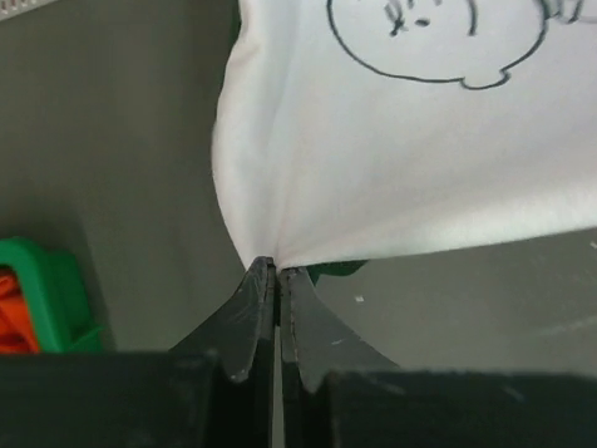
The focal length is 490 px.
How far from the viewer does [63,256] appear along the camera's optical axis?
0.28 m

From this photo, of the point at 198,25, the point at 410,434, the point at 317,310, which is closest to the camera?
the point at 410,434

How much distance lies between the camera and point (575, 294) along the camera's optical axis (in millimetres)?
277

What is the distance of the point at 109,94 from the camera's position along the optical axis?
28.5cm

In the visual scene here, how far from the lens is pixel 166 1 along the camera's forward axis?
0.28m

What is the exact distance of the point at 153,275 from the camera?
295 millimetres

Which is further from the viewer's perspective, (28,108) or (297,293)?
(28,108)

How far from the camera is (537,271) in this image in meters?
0.28

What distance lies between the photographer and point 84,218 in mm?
295

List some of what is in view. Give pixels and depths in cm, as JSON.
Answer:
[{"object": "green bin", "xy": [44, 282], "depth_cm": 23.9}]

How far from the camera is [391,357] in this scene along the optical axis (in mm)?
290

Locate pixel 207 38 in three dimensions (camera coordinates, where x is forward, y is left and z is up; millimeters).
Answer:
(277, 53, 107)

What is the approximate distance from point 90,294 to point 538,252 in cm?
26.4

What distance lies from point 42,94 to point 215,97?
10.9 centimetres

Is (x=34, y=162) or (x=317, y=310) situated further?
(x=34, y=162)

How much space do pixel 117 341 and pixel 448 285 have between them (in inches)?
7.96

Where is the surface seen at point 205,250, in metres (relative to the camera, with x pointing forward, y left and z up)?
(0.291, 0.056, -0.016)

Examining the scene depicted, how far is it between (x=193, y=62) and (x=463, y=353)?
0.23 meters
